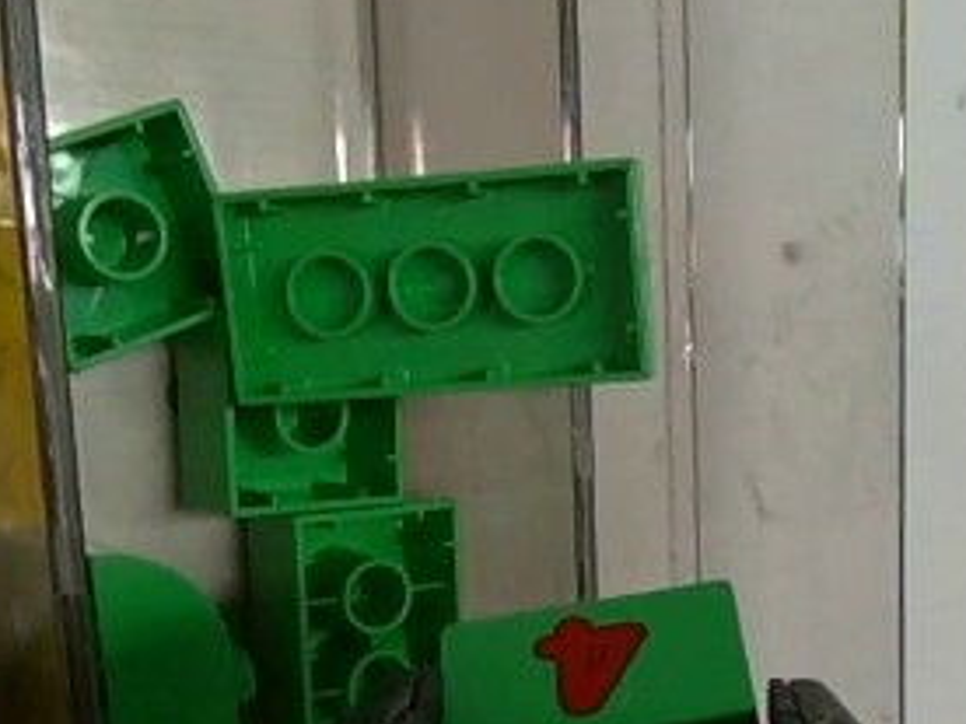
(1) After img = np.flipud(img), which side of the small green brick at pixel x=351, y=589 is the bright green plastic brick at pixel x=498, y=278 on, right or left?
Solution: Right.
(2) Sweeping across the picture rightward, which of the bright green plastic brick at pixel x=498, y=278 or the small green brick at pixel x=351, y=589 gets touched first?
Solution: The small green brick.
